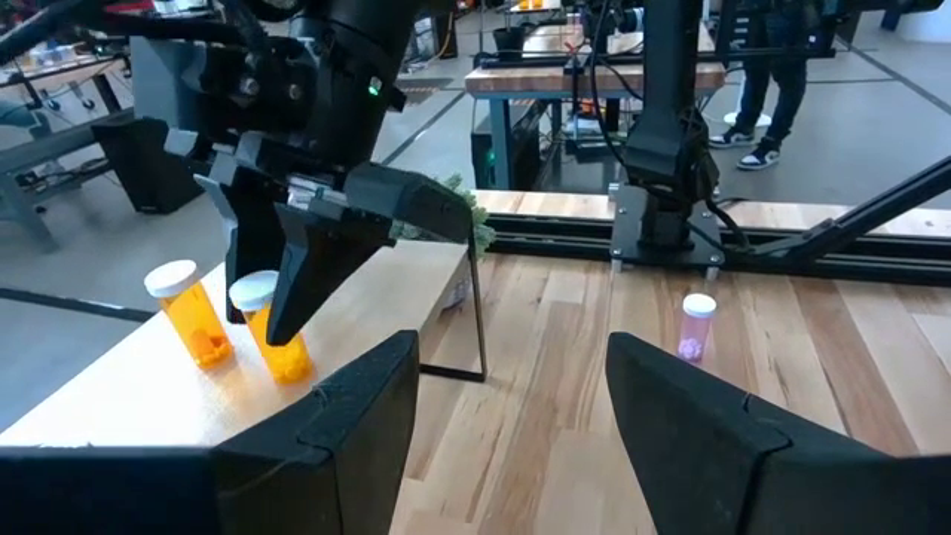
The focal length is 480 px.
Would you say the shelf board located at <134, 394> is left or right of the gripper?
Compared with the jaws, the shelf board located at <134, 394> is off to the left.
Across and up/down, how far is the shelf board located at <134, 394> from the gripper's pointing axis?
The sideways and vertical offset from the gripper's axis to the shelf board located at <134, 394> is 0.209 metres to the left and 0.105 metres down.
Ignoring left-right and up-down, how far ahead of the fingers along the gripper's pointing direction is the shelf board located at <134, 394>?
Along the gripper's pointing direction, the shelf board located at <134, 394> lies ahead of the fingertips by 0.136 metres.
